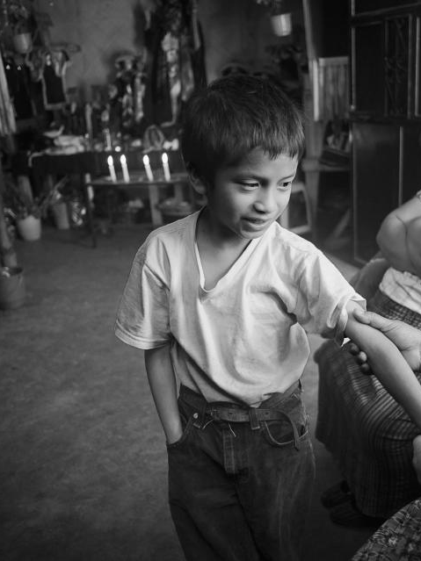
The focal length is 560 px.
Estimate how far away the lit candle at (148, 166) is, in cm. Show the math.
Edge pixels: (144, 154), (151, 181)
True size ≈ 29.5 cm
Apparent size = √((151 - 144)² + (181 - 154)²) = 28 px
Distance = focal length · true size / apparent size = 560 · 29.5 / 28 = 590.0 cm
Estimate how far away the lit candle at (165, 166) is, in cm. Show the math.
Edge pixels: (163, 152), (167, 181)
True size ≈ 29.9 cm
Apparent size = √((167 - 163)² + (181 - 152)²) = 29 px
Distance = focal length · true size / apparent size = 560 · 29.9 / 29 = 577.4 cm
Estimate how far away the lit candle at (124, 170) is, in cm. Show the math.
Edge pixels: (122, 154), (127, 182)
True size ≈ 30.5 cm
Apparent size = √((127 - 122)² + (182 - 154)²) = 28 px
Distance = focal length · true size / apparent size = 560 · 30.5 / 28 = 610.0 cm
